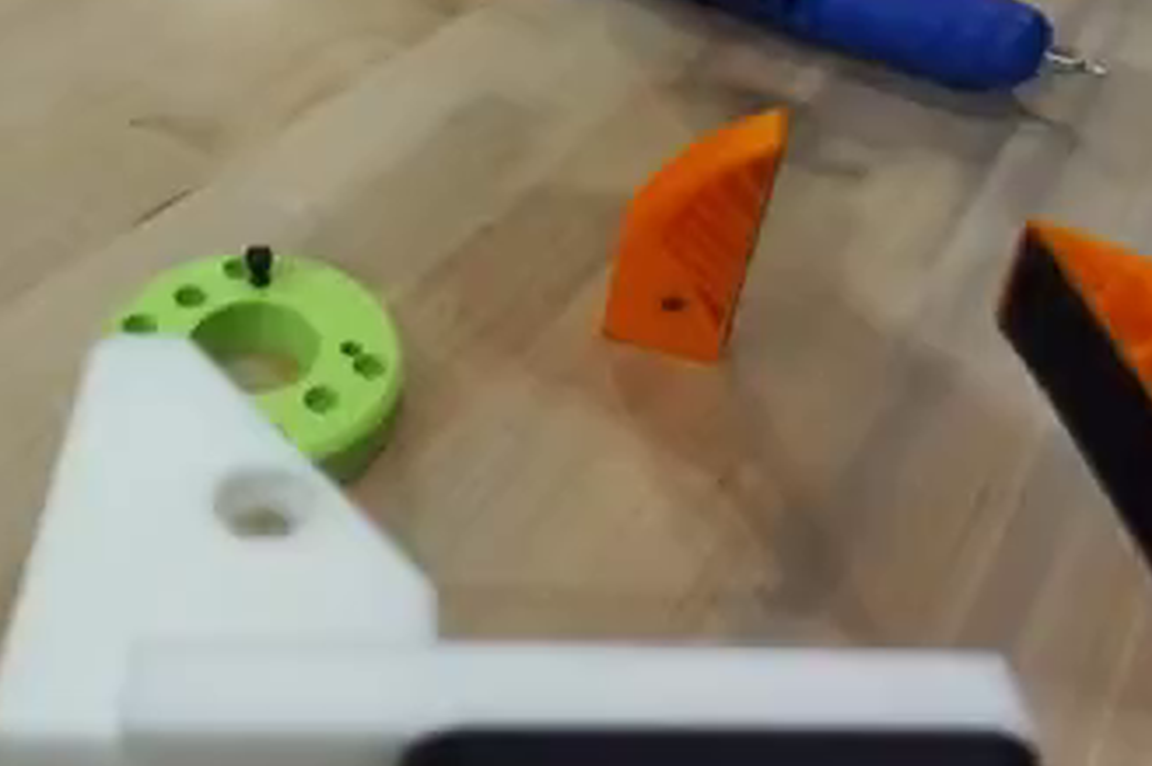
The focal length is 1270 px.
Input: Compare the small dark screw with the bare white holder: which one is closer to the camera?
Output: bare white holder
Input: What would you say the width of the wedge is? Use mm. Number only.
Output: 39
